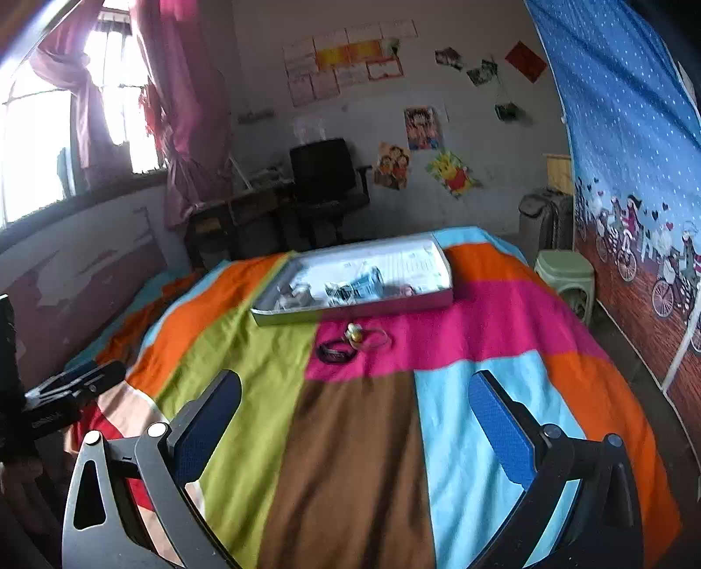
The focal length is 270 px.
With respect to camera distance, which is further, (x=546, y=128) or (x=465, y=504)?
(x=546, y=128)

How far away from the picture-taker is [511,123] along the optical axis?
5.261 feet

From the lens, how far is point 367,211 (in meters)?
2.231

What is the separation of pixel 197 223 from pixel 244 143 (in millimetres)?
1172

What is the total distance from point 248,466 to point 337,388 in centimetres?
14.4

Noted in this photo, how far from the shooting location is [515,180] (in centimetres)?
183.4

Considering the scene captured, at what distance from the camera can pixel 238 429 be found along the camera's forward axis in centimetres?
27.1

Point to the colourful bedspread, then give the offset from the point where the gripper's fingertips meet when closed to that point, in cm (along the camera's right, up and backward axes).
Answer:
(351, 459), offset (-0.2, -12.1, -9.5)

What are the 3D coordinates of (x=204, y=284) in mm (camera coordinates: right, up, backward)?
(-465, 34, -755)

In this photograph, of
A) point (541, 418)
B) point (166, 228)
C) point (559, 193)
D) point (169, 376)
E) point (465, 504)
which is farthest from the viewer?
point (166, 228)

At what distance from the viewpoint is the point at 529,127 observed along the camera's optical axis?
1.572 metres

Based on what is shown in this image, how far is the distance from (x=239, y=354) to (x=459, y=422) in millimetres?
338

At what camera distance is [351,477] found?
0.677 ft

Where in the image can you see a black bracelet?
(335, 352)

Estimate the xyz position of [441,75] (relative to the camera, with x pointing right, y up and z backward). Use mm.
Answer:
(719, 1779, -1538)

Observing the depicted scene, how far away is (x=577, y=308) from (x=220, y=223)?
5.646ft

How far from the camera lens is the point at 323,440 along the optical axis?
0.252 meters

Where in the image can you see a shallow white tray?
[443,263]

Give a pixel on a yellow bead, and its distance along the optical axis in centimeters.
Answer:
(355, 334), 39.2 centimeters

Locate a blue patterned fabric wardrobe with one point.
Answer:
(635, 175)

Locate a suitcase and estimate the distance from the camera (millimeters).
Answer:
(543, 214), 988 millimeters

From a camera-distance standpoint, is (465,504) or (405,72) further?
(405,72)

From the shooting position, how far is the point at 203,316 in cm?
49.1
